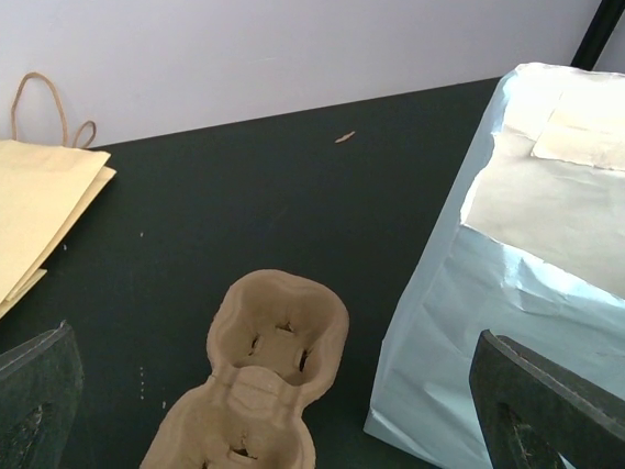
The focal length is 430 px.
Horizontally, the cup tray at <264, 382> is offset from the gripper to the left.
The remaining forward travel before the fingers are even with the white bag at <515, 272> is 4.5cm.
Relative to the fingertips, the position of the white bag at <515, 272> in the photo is higher.
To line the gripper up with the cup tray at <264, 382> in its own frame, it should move 1.1cm left and 17.6cm down.
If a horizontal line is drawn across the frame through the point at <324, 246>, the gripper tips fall below it.
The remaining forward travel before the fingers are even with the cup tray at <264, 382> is 15.3cm.
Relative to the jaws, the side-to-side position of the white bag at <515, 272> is 7.7cm right.
